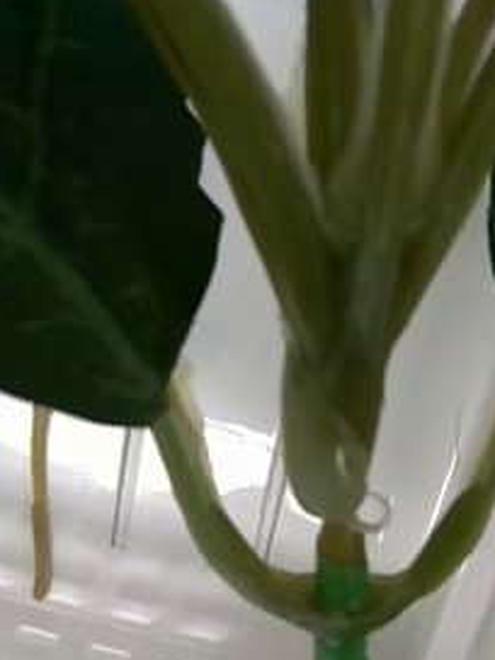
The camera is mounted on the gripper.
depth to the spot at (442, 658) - 280 mm
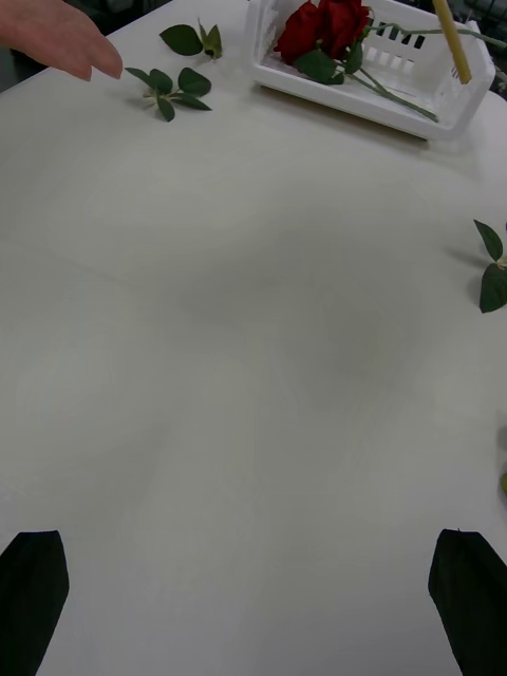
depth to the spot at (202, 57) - 693 mm
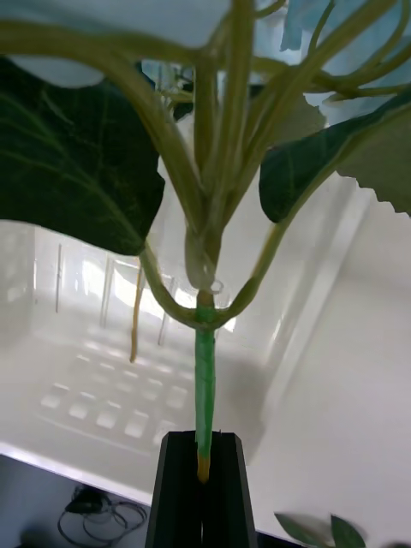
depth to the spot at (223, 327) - 312 mm
